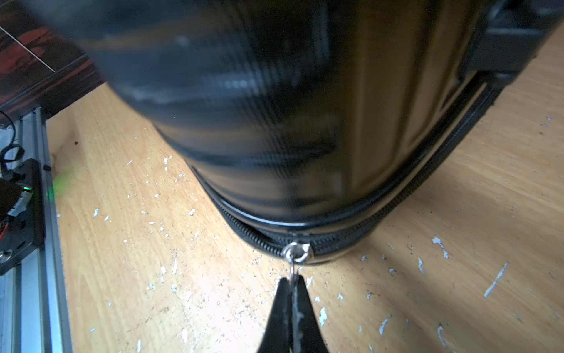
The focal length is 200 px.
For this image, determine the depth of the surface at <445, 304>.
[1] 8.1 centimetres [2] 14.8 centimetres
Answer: [2]
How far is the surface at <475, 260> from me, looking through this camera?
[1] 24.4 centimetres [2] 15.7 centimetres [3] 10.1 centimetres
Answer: [2]
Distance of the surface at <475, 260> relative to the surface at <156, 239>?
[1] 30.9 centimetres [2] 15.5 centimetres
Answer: [1]
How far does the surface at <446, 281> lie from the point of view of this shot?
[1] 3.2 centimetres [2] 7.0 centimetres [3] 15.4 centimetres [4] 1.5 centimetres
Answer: [3]
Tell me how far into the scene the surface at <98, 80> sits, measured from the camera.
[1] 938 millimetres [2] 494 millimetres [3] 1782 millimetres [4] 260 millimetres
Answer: [2]
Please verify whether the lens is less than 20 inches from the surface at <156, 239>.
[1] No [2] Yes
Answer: [2]
